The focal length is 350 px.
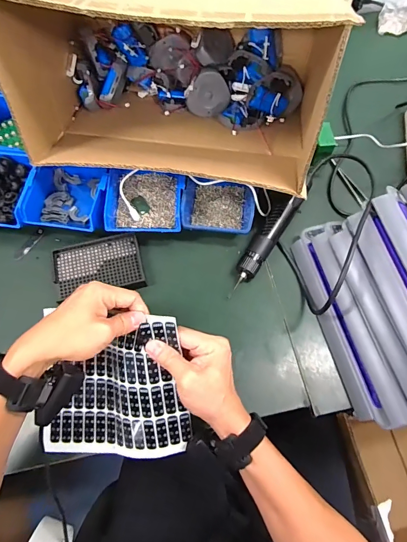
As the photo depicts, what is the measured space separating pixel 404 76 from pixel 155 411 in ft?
2.630

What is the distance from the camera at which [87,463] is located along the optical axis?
1.016m

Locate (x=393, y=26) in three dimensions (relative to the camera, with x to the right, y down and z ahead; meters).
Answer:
(0.422, -0.543, 0.782)

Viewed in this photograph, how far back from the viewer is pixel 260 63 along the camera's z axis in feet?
1.926

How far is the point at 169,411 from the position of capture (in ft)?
1.438

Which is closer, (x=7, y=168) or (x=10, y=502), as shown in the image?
(x=7, y=168)

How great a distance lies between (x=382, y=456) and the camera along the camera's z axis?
1.158 metres

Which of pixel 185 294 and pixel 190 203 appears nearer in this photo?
pixel 185 294

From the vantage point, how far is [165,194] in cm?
59.5

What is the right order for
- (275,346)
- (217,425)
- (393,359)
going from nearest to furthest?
(217,425) → (393,359) → (275,346)

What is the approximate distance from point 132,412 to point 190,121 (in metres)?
0.492

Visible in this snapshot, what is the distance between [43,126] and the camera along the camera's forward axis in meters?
0.544

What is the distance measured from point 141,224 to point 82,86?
282 mm

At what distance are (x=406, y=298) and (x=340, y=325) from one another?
0.309 feet

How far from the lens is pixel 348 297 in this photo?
490mm

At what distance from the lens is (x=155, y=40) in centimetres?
63.1

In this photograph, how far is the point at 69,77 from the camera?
23.69 inches

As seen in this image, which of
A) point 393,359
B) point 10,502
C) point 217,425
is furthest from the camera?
point 10,502

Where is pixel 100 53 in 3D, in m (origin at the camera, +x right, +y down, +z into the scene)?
(-0.175, -0.370, 0.602)

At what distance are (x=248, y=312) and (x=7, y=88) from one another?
17.51 inches

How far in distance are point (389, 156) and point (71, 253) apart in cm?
58.1

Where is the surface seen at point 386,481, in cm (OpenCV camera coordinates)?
(58.6, 67.6, 113.2)
